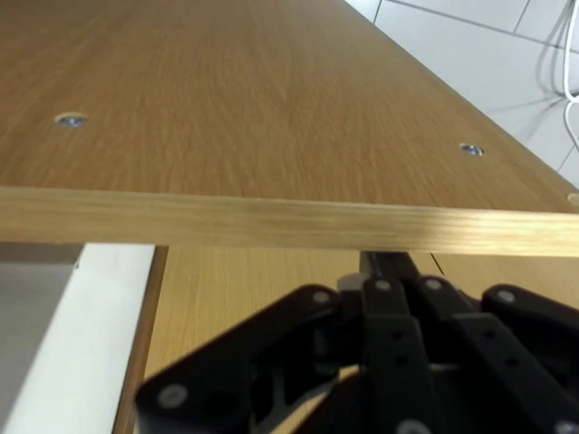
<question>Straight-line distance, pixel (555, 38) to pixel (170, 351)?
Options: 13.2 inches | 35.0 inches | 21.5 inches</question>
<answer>35.0 inches</answer>
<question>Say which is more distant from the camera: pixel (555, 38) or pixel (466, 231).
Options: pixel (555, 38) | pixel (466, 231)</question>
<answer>pixel (555, 38)</answer>
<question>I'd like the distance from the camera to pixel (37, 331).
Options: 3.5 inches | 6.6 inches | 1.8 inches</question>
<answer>6.6 inches</answer>
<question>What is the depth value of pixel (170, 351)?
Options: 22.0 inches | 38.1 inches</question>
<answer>22.0 inches</answer>
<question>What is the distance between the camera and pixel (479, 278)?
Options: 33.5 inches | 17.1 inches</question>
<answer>33.5 inches</answer>
